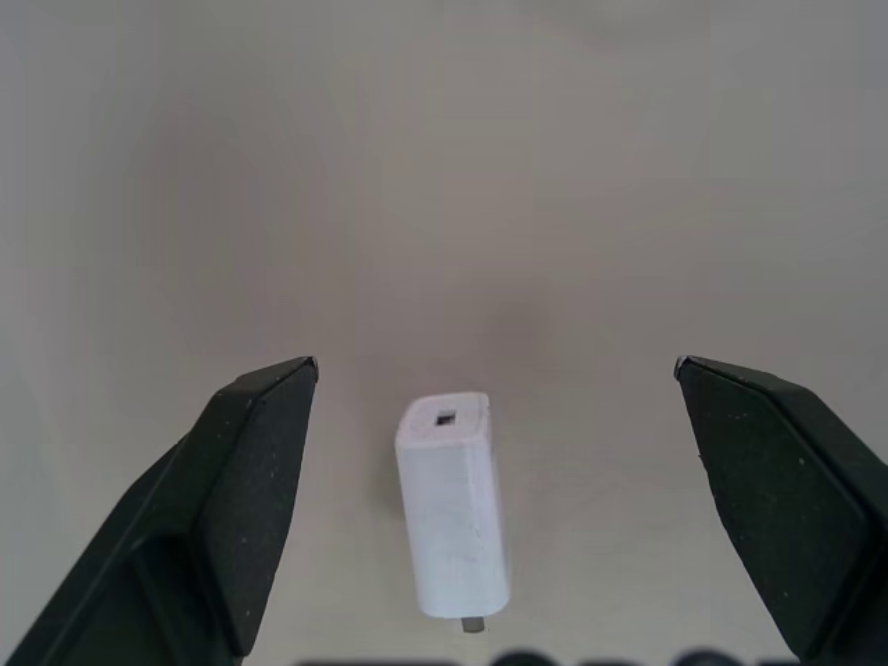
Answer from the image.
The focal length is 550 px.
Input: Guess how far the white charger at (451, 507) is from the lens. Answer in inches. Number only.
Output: 5.6
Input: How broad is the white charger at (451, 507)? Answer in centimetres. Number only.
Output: 2.4
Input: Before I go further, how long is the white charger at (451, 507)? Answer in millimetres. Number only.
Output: 60
